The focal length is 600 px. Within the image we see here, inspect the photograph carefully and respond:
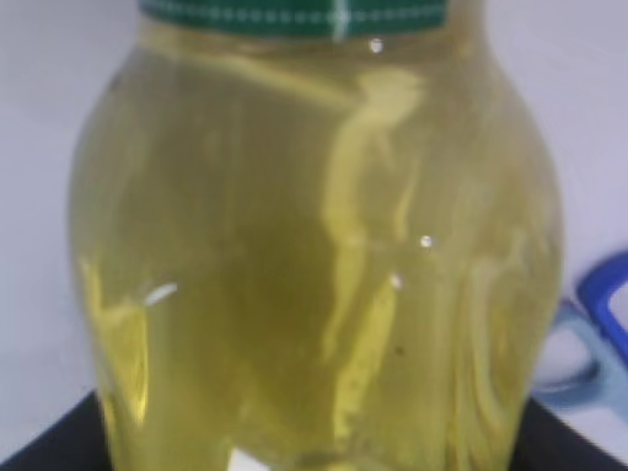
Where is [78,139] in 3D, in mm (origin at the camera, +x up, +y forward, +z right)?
(18, 112, -44)

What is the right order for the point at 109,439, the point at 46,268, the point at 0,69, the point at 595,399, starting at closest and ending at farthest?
the point at 109,439, the point at 0,69, the point at 46,268, the point at 595,399

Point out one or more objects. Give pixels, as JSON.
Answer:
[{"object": "bottle", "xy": [320, 306]}]

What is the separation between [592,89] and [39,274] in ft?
0.388

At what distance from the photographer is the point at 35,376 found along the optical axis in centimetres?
13.9

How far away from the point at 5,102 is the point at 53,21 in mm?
18

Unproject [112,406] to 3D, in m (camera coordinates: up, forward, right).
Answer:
(-0.025, 0.090, -0.030)

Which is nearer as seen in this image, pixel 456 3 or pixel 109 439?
pixel 109 439

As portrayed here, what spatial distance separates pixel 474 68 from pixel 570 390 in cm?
9.6

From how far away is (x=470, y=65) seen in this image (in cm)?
11.2

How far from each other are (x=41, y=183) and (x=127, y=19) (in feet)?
0.119

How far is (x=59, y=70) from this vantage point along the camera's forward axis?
105 millimetres

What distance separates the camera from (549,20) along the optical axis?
11.3 centimetres

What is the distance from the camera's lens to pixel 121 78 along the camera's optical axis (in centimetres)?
10.9

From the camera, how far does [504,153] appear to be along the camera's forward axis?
120mm

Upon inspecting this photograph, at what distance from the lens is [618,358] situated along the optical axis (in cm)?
15.5

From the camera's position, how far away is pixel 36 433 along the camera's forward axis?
0.148m

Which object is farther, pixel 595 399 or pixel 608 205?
pixel 595 399
